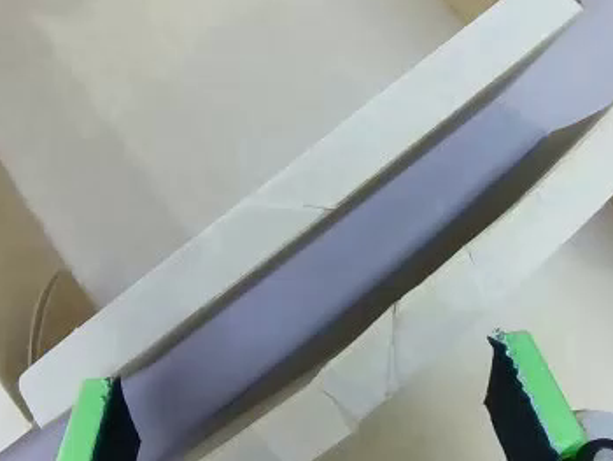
Query: How far is the spot at 90,260 from where the picture was taken in cm?
Result: Maybe 24.6 cm.
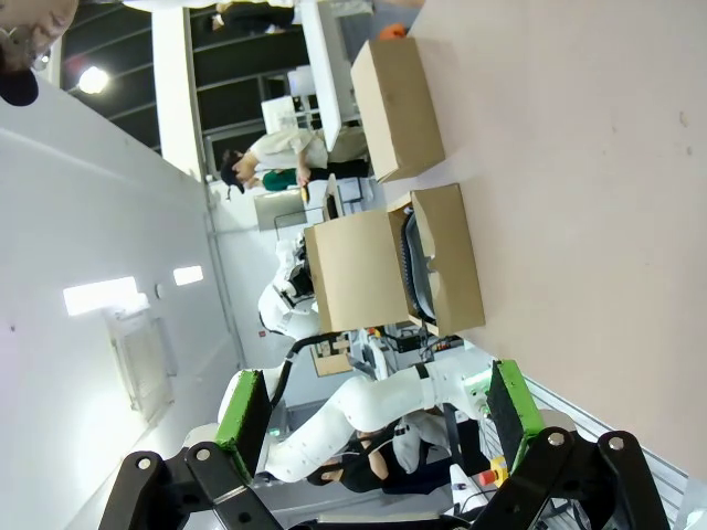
Query: How far is the spot at 250,117 from where the picture was taken in cm?
Result: Maybe 563.5 cm.
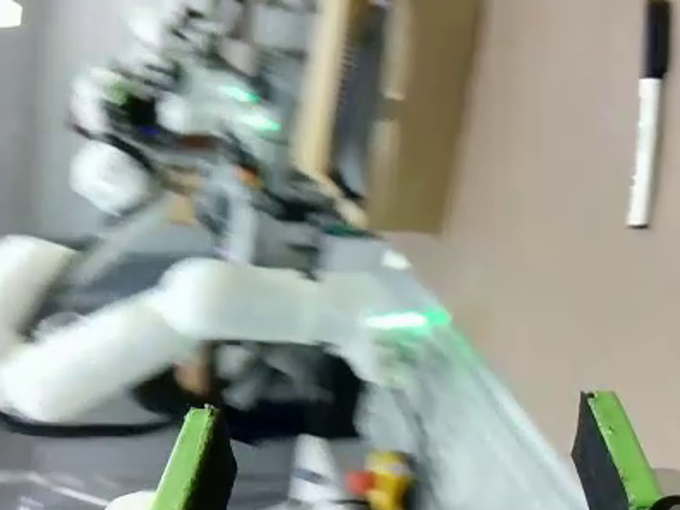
Query: How far is the spot at 4,188 from where the picture was taken in cm?
Result: Maybe 441.3 cm.
